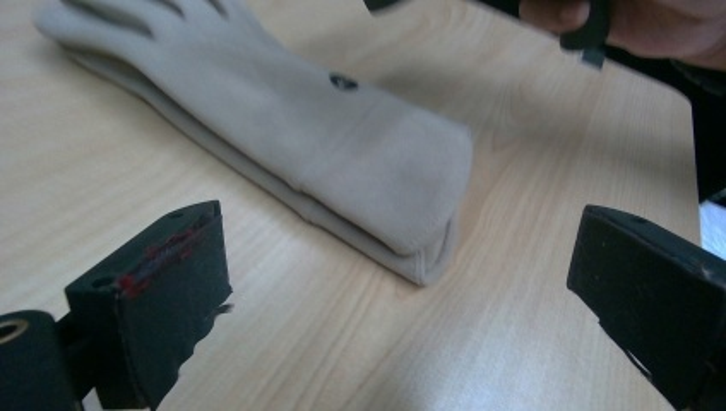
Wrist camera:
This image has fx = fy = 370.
Operator: Which is at less depth: the spot at x=360, y=216 or the spot at x=267, y=341?
a) the spot at x=360, y=216
b) the spot at x=267, y=341
Robot: b) the spot at x=267, y=341
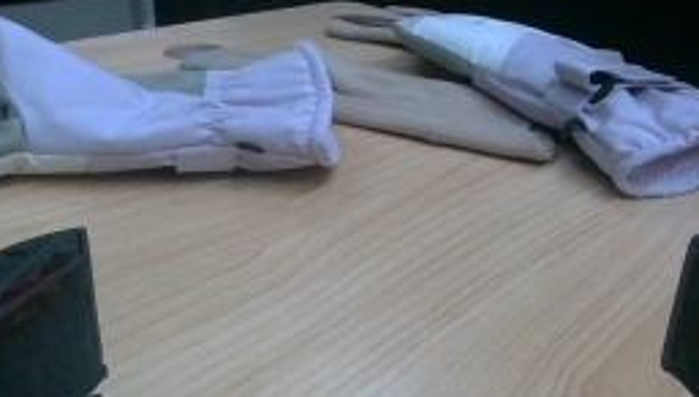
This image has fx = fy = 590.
Operator: Which is at less depth: the spot at x=112, y=1 or the spot at x=512, y=273?
a) the spot at x=512, y=273
b) the spot at x=112, y=1
Robot: a) the spot at x=512, y=273
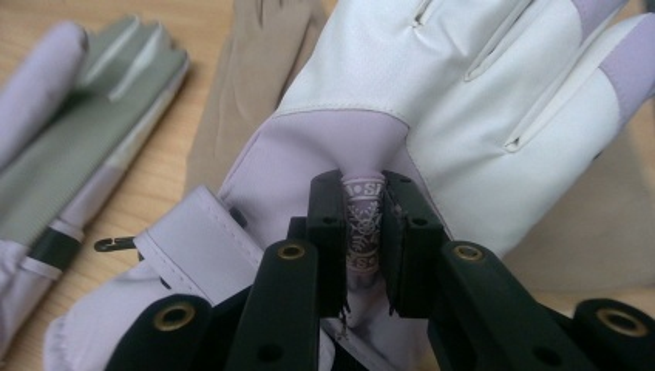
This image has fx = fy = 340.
Operator: Which is at less depth: the spot at x=17, y=240 or the spot at x=393, y=73?
a) the spot at x=393, y=73
b) the spot at x=17, y=240
Robot: a) the spot at x=393, y=73
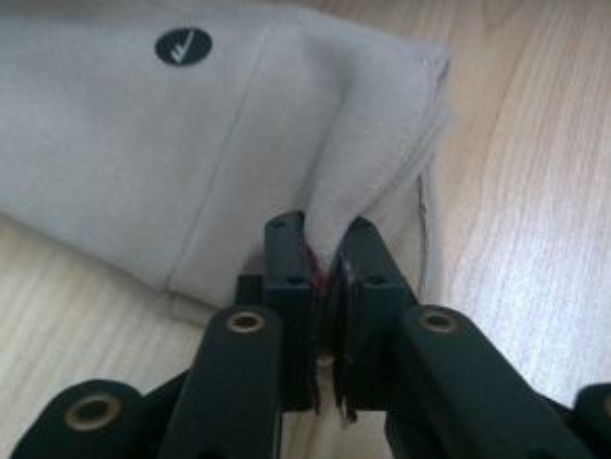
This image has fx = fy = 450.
Operator: Which is at less depth: the spot at x=301, y=349 or the spot at x=313, y=65?
a) the spot at x=313, y=65
b) the spot at x=301, y=349
Robot: b) the spot at x=301, y=349
